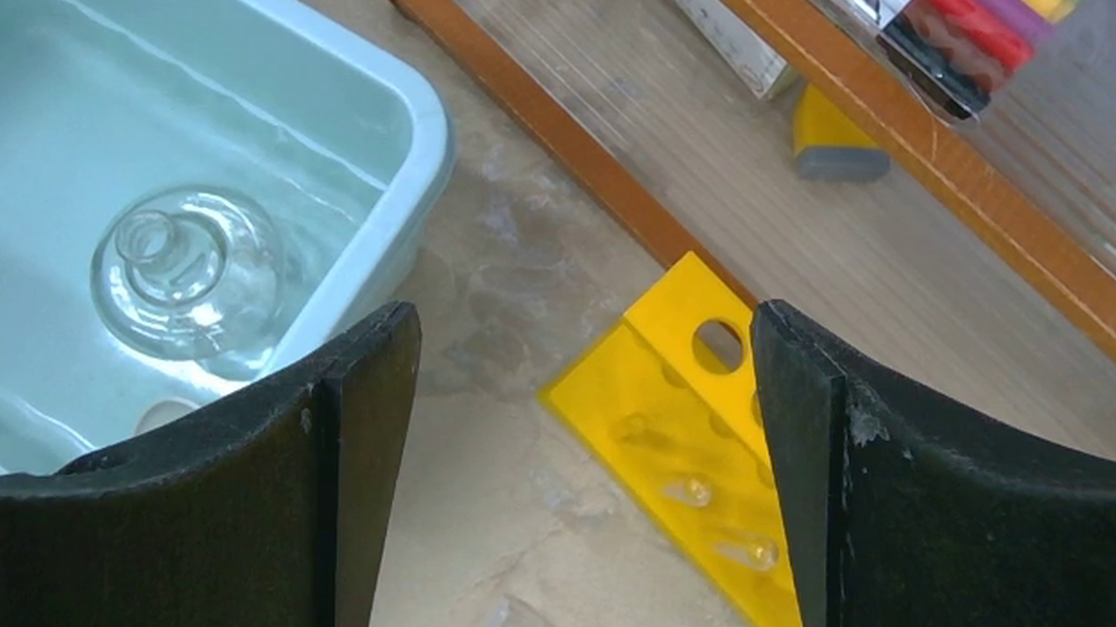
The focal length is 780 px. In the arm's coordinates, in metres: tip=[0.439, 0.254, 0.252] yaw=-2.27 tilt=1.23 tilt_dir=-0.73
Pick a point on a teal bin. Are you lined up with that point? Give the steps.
Teal bin: pixel (68, 68)
Spot straight below the gripper: (548, 426)
Offset right in the image ≈ -0.251 m
Offset up in the image ≈ 0.174 m
Image right, in the arm's axes = (cos(yaw), sin(yaw)) = (cos(-2.27), sin(-2.27)) = (-0.644, -0.765)
Image up, in the arm's axes = (-sin(yaw), cos(yaw)) = (0.765, -0.644)
Move = offset right * image right + offset up * image up = -0.251 * (-0.644, -0.765) + 0.174 * (0.765, -0.644) = (0.295, 0.080) m
Target = tip + move = (0.439, 0.254) + (0.295, 0.080) = (0.734, 0.334) m
Length of the move = sqrt(0.295^2 + 0.080^2) = 0.306 m
Lined up (within 0.02 m)? 0.306 >= 0.02, so no
